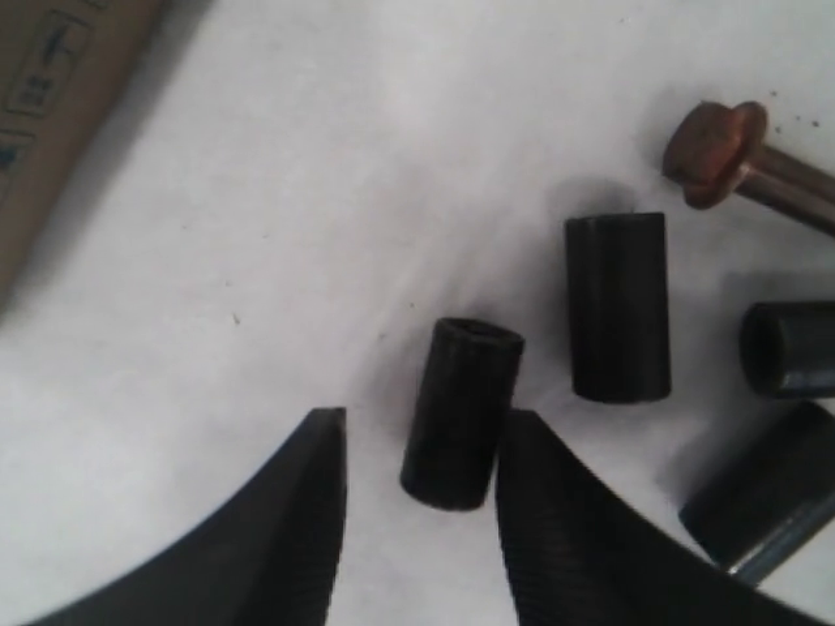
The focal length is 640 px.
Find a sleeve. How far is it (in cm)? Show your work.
Position in the image: (459, 411)
Endpoints: (414, 403), (503, 425)
Apparent size = sqrt((503 - 414)**2 + (425 - 403)**2) = 92 px
Actual size ~ 1.6 cm
Depth = focal length * actual size / apparent size = 640 * 1.6 / 92 = 11.1 cm
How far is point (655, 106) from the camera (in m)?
0.123
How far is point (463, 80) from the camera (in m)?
0.125
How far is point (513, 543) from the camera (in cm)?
10.5
